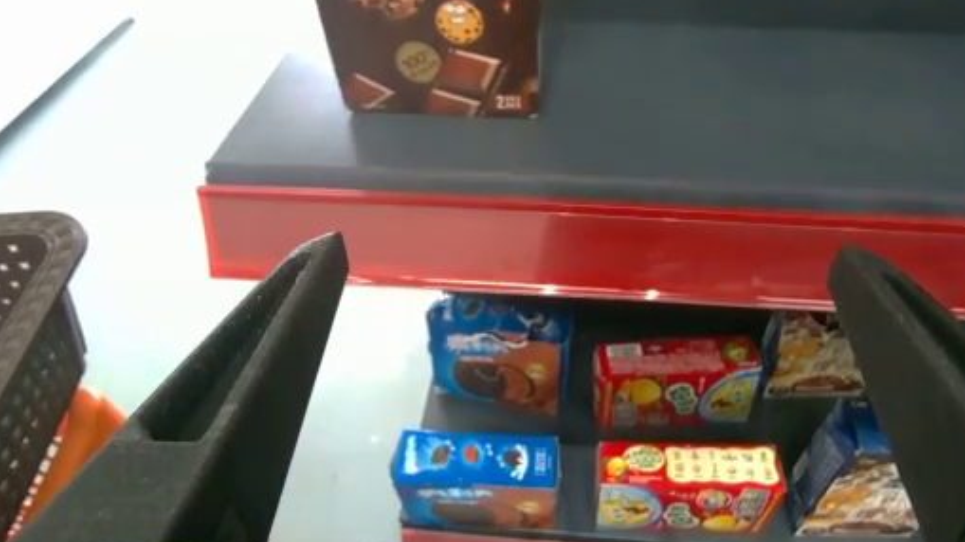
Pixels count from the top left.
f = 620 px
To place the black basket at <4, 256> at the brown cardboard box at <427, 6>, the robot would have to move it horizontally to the right in the image.
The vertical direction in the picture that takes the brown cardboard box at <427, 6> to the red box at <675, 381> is down.
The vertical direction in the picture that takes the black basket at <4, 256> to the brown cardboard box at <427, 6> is up.
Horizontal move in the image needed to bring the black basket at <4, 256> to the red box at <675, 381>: right.
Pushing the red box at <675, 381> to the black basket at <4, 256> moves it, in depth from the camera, closer
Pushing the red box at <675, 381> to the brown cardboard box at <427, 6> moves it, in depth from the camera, closer
